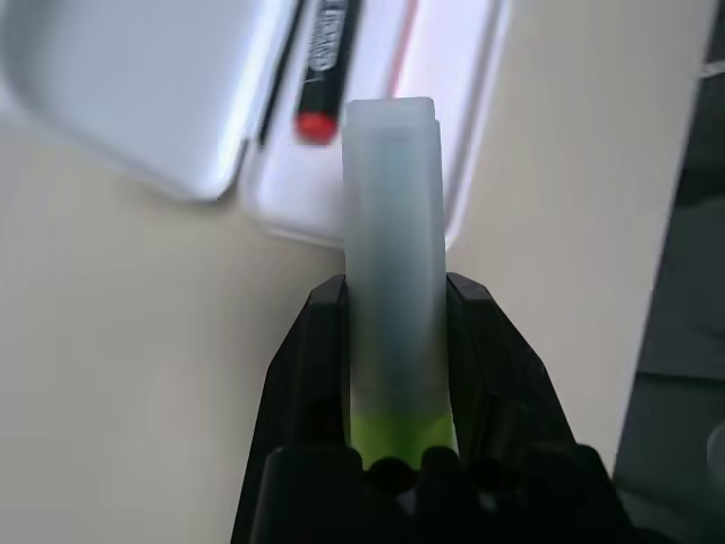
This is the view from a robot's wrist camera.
> Roughly how far is the point at (237,185) from the point at (406,283) in the actual scene? Use centimetres. Tell me briefly.
10.2 cm or so.
> From the camera, how far is the point at (406,283)? Use centimetres. Tell me briefly.
Close to 10.9 cm.
> Along the viewing direction, how far away is the point at (237,185)? Use centimetres. Tell me briefly.
Roughly 18.2 cm.
> Is the point at (67,371) less than 10 cm out from the lens? Reply YES or NO.
NO
> does the camera sit more than 40 cm from the point at (37,465)
Reply YES or NO.
NO
> Which of the point at (19,336) and the point at (449,434) is at the front, depth-wise? Answer in a sentence.
The point at (449,434) is the nearer one.
> What is the depth value of the point at (696,68)? Use centimetres. Answer in a sentence.
I'd say 17.6 cm.
